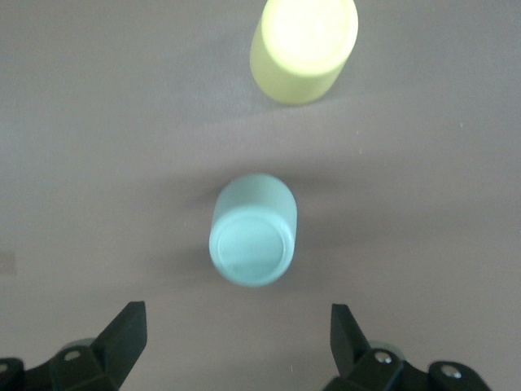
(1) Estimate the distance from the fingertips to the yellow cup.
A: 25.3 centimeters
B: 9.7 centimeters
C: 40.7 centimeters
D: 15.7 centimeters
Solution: D
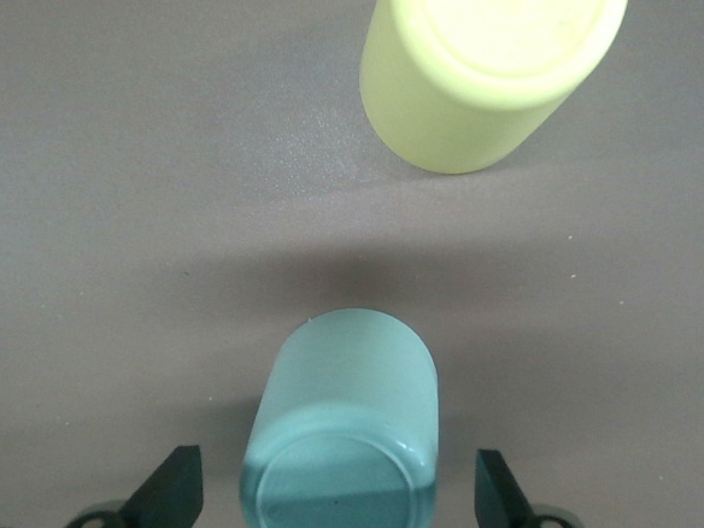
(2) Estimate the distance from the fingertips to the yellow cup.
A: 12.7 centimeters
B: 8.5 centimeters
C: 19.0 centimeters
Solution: A
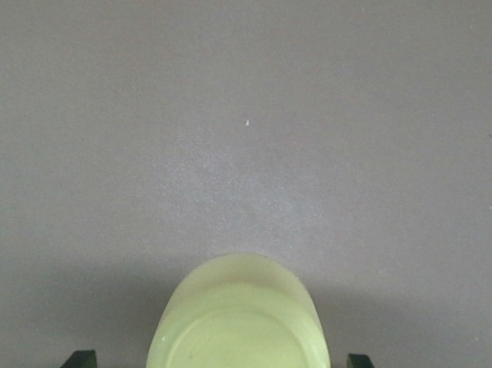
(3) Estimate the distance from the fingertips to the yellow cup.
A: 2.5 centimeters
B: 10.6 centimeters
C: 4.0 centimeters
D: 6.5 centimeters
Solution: C
